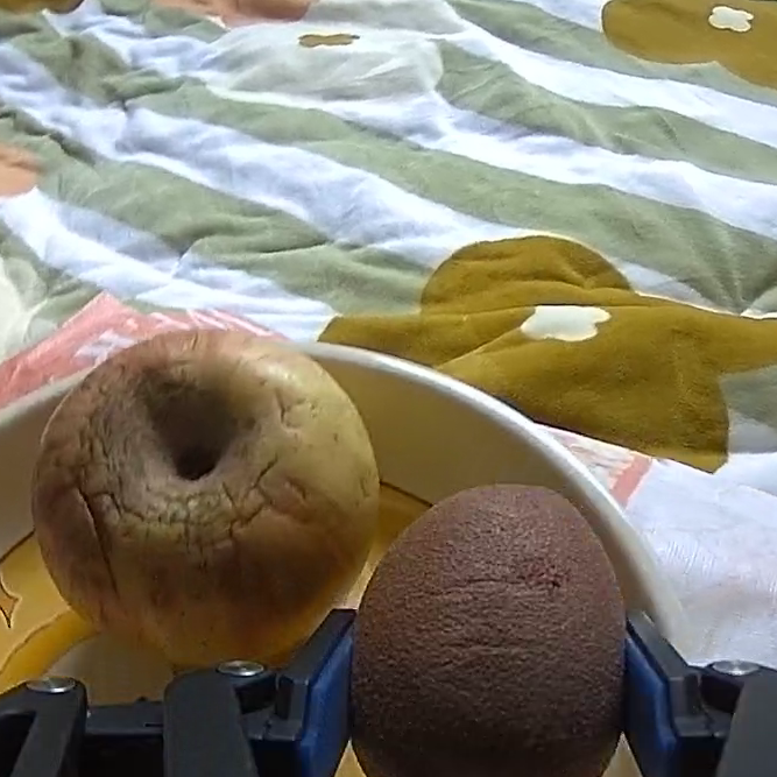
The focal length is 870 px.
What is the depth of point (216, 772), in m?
0.073
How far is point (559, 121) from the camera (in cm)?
72.2
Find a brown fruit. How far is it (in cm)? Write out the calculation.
Pixel: (492, 613)
Opposite edges: (355, 650), (622, 663)
Size in pixels = √((622 - 355)² + (663 - 650)²) = 267 px
Real size ≈ 3.9 cm
Depth = focal length × real size / size in pixels = 870 × 3.9 / 267 = 12.7 cm
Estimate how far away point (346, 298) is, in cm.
58.5
